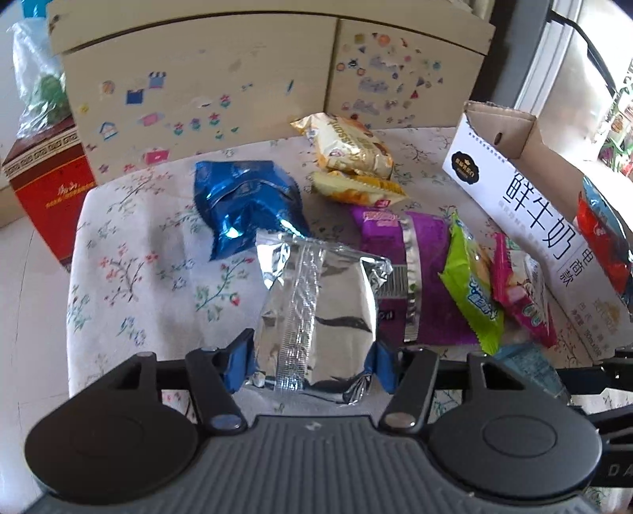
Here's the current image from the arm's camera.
### how far the spot at pixel 234,106 from the spot at pixel 112,137
Give it in m. Format: JSON
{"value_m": 0.127}

### If I'm looking through this camera, how far away is the spot at pixel 425,310 (m)? Format: JSON
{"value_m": 0.168}

### How far does the camera sit from the spot at pixel 294,343 (m)? Format: JSON
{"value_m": 0.129}

